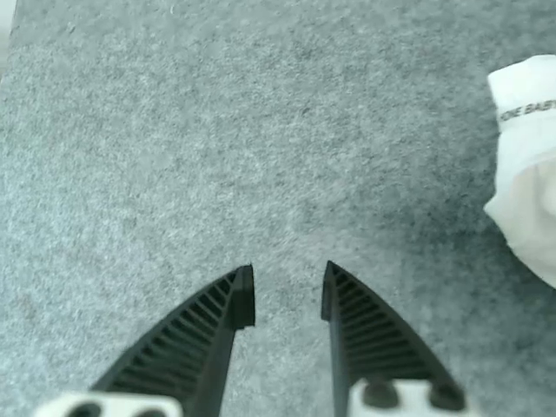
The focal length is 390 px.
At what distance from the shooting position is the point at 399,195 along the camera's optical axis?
0.200 meters

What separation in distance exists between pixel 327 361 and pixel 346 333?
115 millimetres

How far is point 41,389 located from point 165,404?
0.270 meters

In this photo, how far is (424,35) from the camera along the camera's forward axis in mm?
211

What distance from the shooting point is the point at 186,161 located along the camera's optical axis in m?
0.265

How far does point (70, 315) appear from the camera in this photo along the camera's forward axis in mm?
282

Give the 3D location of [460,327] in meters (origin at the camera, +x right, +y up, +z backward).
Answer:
(0.083, -0.054, -0.178)

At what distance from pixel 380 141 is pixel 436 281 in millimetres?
77

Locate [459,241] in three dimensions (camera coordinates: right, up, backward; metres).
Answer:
(0.086, -0.016, -0.185)

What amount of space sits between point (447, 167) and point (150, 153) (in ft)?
0.640

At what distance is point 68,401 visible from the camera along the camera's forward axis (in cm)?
7.3

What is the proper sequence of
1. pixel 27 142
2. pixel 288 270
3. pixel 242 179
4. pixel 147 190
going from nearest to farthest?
pixel 288 270, pixel 242 179, pixel 147 190, pixel 27 142

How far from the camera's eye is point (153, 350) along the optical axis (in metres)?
0.091

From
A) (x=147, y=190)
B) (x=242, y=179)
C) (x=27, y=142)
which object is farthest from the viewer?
(x=27, y=142)

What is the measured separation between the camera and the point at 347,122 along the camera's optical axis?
0.724 feet

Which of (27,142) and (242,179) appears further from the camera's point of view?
(27,142)

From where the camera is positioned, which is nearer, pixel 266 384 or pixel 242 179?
pixel 266 384

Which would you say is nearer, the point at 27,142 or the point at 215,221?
the point at 215,221

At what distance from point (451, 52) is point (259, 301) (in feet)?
0.551

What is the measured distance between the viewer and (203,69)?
274mm

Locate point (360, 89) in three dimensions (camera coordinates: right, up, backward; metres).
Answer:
(0.047, 0.068, -0.221)

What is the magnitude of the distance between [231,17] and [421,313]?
0.224 metres

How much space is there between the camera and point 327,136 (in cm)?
22.4
